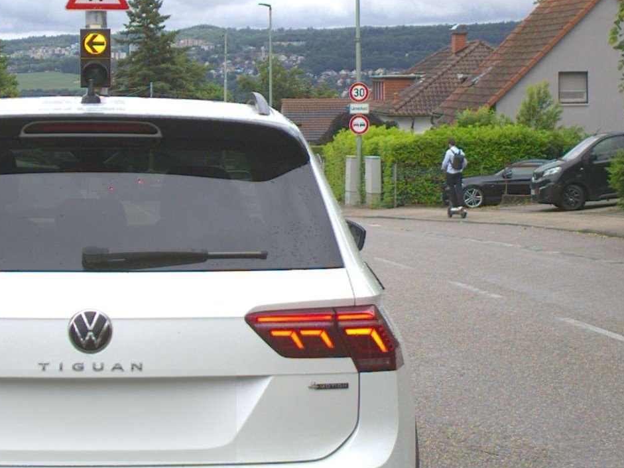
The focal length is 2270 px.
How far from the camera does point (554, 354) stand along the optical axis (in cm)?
1688

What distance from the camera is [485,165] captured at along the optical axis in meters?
57.3

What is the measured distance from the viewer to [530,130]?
214 feet

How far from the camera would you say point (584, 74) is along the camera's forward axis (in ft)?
242

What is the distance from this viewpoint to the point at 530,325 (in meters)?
19.7

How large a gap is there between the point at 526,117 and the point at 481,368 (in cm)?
5505

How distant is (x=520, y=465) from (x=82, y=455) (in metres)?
5.66

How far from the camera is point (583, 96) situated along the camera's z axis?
2910 inches

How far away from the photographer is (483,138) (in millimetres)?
65038

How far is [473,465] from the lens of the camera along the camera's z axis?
10.9 meters

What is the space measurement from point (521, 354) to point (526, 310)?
15.0 ft

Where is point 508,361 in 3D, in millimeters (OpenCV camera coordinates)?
(1401, 901, 16317)

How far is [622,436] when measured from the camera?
39.6ft

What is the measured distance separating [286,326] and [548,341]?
12853 mm

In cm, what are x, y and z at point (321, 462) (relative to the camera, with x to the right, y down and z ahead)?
(2, 56, 559)

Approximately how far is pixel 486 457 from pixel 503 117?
58.1m

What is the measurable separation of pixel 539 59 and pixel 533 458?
64.8 meters

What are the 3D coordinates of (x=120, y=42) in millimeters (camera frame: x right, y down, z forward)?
(-2390, -2372, 28279)
